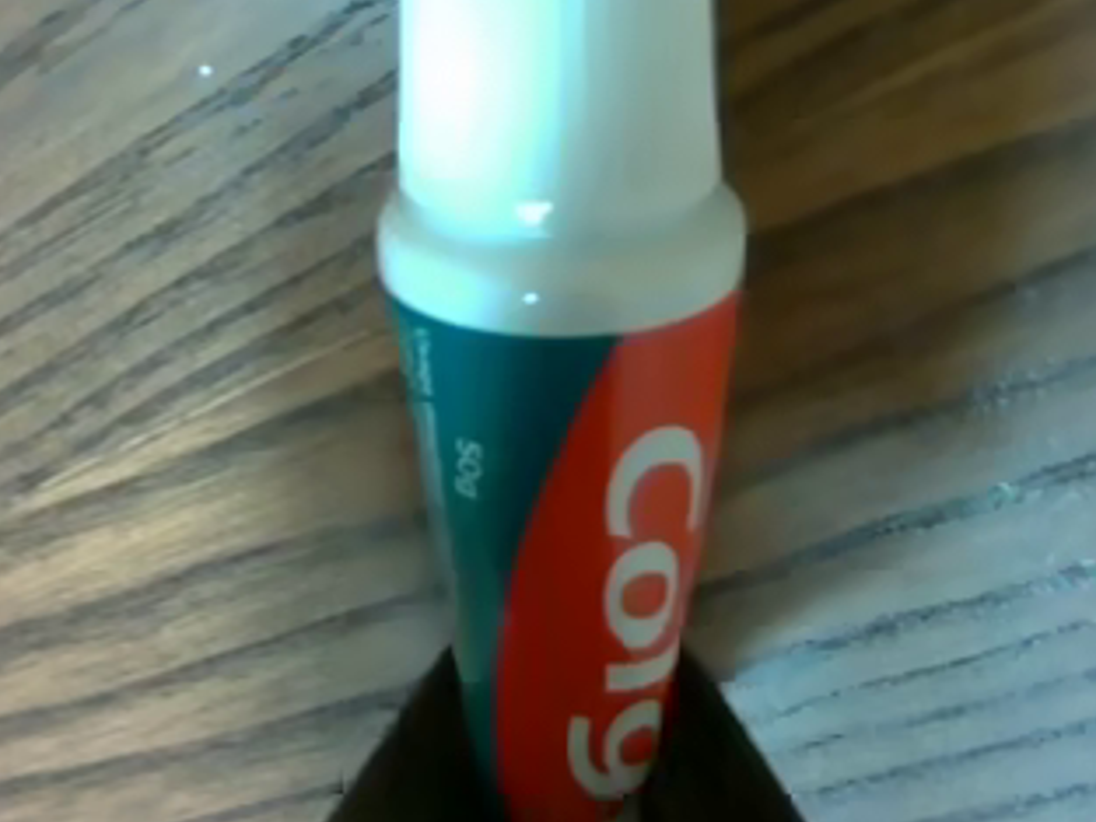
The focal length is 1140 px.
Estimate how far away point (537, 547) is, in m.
0.066
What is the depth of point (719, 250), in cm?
6.5
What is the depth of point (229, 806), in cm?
11.4
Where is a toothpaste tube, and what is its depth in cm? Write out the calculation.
Location: (562, 222)
Edge pixels: (411, 388), (723, 388)
Apparent size = 723 − 411 = 312 px
Physical size ≈ 1.8 cm
Distance = focal length × physical size / apparent size = 1140 × 1.8 / 312 = 6.6 cm
